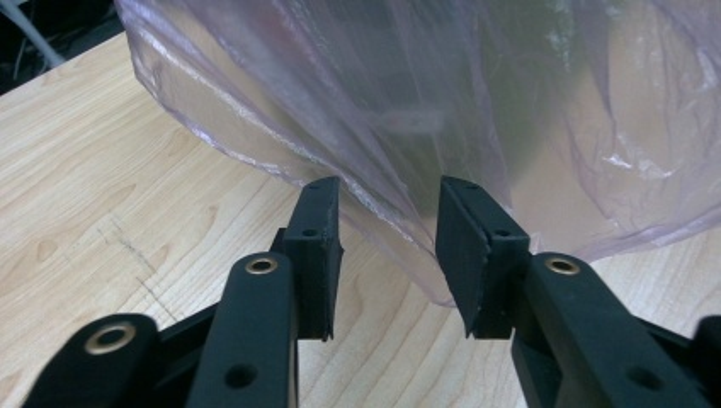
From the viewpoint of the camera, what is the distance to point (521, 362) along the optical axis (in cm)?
7.5

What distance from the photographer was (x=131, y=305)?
7.24 inches

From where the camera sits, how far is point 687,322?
157 mm

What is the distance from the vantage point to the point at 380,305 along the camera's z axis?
0.174 m

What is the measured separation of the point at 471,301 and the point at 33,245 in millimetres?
249

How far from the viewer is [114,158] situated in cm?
24.7

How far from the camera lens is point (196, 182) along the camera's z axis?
0.228m

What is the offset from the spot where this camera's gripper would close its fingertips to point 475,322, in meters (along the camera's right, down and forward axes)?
(0.016, 0.021, -0.028)

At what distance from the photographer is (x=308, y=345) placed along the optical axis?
165mm

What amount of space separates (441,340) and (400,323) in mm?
19

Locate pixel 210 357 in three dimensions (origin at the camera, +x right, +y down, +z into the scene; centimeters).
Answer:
(-2.1, 2.2, 5.3)

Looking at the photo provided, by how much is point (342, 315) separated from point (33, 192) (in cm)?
22.0

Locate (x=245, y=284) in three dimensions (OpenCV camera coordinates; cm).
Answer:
(-2.1, 1.5, 6.9)

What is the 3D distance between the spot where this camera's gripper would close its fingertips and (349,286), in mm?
77

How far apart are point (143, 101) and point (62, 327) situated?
175 millimetres

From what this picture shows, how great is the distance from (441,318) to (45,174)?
269mm

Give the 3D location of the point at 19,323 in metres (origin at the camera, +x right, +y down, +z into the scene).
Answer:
(-0.170, 0.060, 0.183)

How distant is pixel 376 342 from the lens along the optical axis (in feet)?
0.538

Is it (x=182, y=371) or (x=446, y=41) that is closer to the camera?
(x=182, y=371)

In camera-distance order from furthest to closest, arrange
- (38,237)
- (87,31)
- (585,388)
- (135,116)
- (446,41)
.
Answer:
(87,31) > (135,116) > (38,237) > (446,41) > (585,388)

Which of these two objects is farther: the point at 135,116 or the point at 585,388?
the point at 135,116

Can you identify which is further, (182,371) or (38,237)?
(38,237)

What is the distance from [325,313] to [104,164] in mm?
235

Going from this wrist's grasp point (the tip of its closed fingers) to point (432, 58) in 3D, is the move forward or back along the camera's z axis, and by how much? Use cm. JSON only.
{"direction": "forward", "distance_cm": 2.7}

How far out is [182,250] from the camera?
7.89 inches

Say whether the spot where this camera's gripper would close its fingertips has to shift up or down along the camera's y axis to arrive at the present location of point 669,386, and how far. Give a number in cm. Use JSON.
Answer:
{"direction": "down", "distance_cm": 1.7}

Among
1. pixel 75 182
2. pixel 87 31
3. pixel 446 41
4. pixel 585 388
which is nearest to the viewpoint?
pixel 585 388
